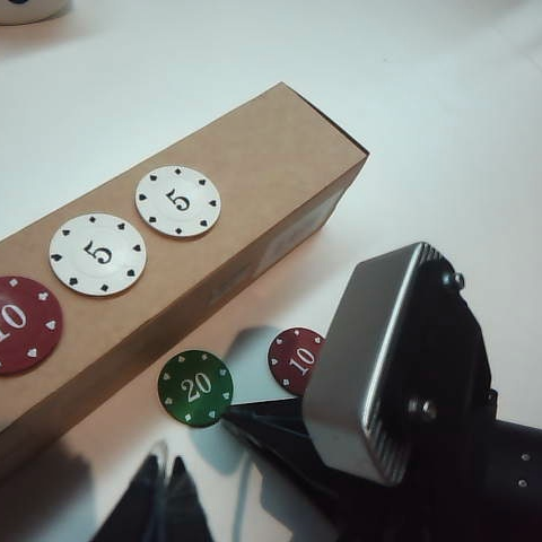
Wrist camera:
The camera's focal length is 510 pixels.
the box @ <271, 147> distance to camera: 0.258 m
up-down alignment to the box @ <271, 147>, tool frame: up 0.009 m
the box @ <271, 147> left/right of gripper: right
